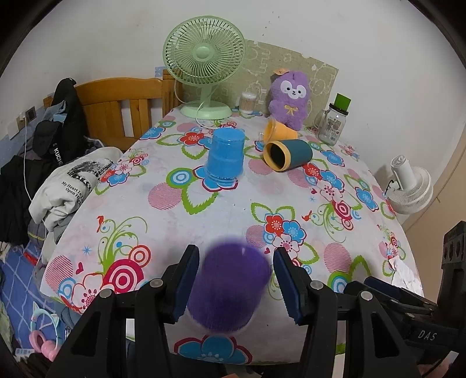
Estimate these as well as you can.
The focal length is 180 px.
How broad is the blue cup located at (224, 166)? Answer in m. 0.059m
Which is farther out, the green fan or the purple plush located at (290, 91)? the purple plush
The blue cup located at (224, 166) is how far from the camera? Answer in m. 0.291m
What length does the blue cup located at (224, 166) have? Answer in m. 0.101m
